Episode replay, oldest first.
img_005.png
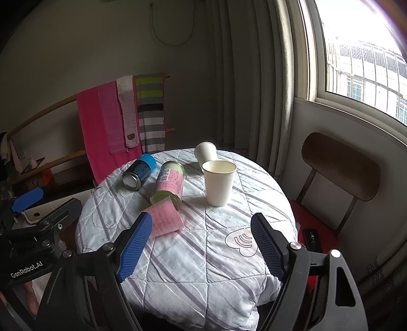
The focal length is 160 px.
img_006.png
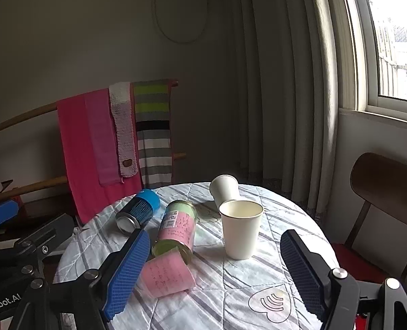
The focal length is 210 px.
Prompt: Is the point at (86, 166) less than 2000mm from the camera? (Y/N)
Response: Y

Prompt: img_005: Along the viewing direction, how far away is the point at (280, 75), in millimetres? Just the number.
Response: 616

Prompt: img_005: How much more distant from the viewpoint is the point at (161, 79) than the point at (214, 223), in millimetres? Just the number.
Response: 724

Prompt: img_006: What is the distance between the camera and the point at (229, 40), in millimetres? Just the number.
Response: 1447

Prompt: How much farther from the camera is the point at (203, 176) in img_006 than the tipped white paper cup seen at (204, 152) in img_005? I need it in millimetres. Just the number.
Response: 1265

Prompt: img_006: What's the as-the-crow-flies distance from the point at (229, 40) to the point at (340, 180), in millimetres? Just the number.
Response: 1322

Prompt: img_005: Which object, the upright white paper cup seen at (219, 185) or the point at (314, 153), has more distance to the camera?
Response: point at (314, 153)

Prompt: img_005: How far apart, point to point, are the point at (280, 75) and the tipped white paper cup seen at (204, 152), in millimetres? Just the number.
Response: 617

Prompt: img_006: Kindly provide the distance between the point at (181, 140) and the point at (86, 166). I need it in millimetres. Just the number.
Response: 741

